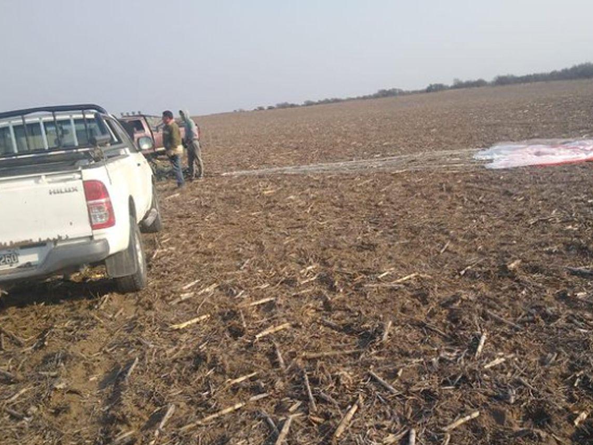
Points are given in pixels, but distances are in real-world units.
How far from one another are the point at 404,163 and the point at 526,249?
7.44m

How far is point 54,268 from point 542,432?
12.5 feet

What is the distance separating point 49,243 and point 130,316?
3.28 feet

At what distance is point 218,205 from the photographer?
32.3ft

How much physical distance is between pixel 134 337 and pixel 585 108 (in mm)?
26886

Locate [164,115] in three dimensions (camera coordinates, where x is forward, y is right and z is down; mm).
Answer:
(11481, -2879, -2337)

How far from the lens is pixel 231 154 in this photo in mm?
20410

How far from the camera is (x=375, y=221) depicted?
7.50m

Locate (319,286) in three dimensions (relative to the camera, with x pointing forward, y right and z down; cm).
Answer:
(518, 24, 65)

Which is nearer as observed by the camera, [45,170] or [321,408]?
[321,408]

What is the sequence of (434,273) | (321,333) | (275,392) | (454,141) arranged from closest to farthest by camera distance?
1. (275,392)
2. (321,333)
3. (434,273)
4. (454,141)

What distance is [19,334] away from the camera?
4.79m

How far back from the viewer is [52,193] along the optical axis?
14.4ft

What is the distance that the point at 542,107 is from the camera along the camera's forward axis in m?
29.0

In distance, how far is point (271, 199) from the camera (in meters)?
9.92

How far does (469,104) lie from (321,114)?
724 inches

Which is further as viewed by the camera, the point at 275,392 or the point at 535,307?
the point at 535,307

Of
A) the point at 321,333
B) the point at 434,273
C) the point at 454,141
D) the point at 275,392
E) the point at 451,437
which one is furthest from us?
the point at 454,141

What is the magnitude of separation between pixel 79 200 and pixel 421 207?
17.1ft

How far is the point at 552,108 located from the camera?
90.6ft

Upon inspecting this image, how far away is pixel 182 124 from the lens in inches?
593

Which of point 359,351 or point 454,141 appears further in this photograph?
point 454,141

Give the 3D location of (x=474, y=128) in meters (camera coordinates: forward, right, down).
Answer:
(21.25, 7.53, -4.00)
